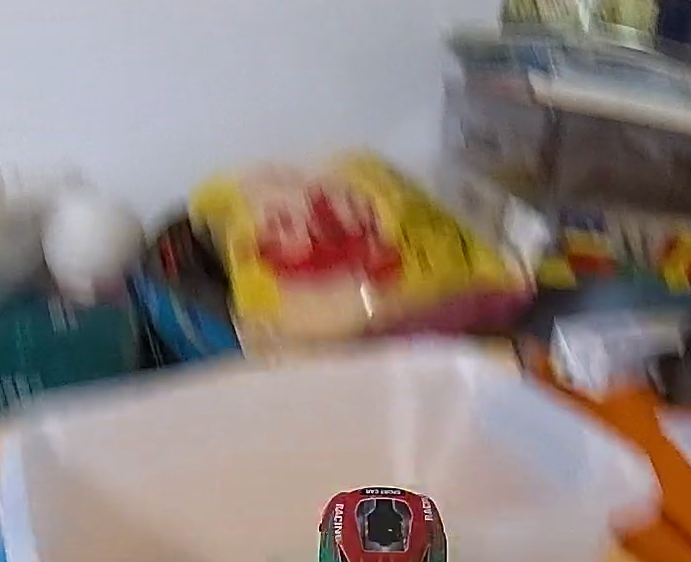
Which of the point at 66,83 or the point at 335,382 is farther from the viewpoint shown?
the point at 66,83

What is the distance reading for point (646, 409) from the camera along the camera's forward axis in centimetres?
51.1

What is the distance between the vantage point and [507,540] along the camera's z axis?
10.00 inches

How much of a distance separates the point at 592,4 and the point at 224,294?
0.39 meters

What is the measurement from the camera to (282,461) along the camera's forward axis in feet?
1.31

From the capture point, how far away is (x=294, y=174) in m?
0.67

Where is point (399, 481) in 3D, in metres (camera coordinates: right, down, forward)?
(0.032, 0.119, 0.432)

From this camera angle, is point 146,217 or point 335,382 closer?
point 335,382

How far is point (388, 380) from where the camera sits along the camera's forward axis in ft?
1.37

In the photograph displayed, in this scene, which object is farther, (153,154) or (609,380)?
(153,154)

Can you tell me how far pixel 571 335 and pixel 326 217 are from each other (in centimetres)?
21.4

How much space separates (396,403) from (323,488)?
64 mm

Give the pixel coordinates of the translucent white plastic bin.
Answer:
(321,489)

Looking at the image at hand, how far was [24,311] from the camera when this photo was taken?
608 millimetres

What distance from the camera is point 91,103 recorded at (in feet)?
2.29

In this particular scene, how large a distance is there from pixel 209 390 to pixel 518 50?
425 millimetres

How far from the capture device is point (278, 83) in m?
0.76

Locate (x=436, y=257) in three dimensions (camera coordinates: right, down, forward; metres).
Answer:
(0.074, -0.020, 0.609)
